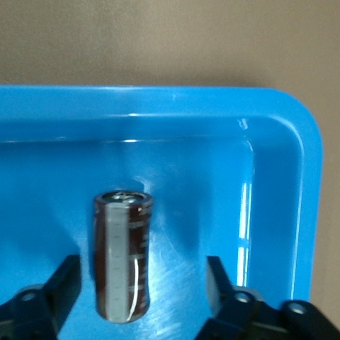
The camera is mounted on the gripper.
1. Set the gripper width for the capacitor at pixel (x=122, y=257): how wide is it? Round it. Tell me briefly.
I'd say 3 centimetres.
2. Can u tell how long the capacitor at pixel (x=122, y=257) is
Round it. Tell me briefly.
Best guess, 7 centimetres.
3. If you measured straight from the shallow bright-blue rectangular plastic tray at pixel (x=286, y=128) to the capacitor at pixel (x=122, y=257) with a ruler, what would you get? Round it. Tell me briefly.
It comes to 10 centimetres.
